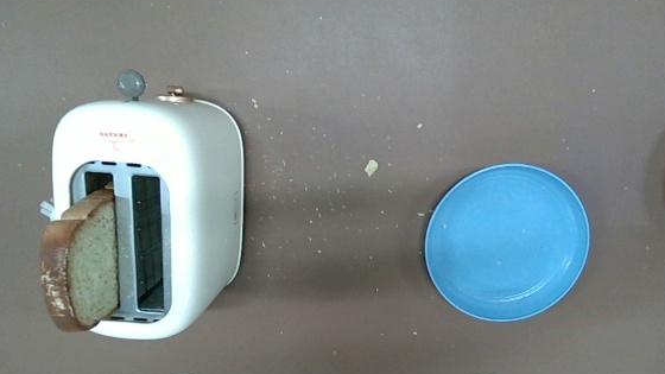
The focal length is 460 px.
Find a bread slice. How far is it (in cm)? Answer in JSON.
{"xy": [78, 248], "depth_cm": 35.9}
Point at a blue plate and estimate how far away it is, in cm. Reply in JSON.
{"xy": [508, 230], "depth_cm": 56.5}
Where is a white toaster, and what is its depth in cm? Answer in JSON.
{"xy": [168, 151], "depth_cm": 39.3}
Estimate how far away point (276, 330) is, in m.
0.606
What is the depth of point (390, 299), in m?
0.594
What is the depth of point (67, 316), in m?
0.361
